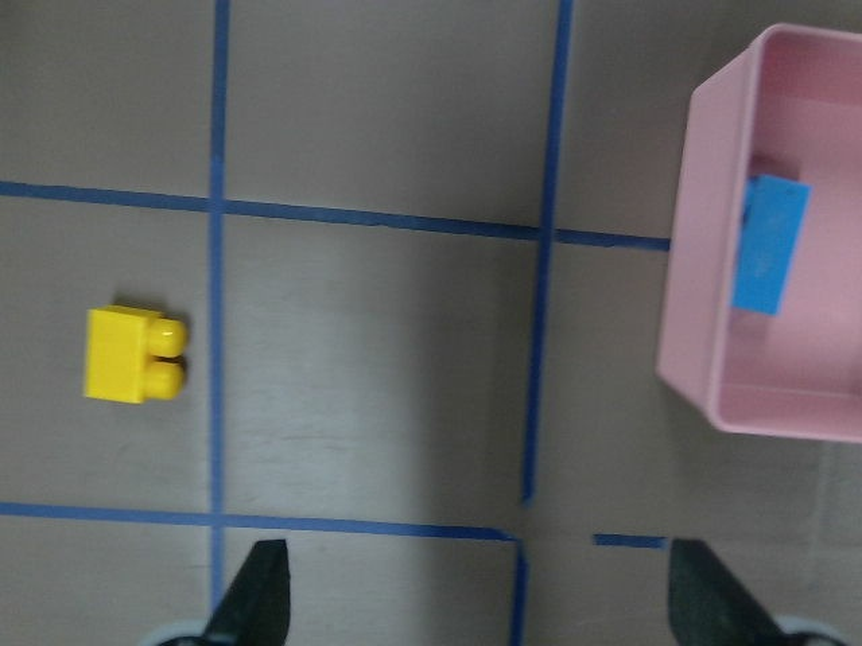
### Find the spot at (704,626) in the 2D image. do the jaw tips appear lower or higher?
In the 2D image, the jaw tips appear higher than the spot at (704,626).

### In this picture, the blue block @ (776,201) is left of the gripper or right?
Looks like right.

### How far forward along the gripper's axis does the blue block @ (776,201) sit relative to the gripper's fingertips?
About 28.8 cm.

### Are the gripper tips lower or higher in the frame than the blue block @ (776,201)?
The gripper tips are lower in the frame.

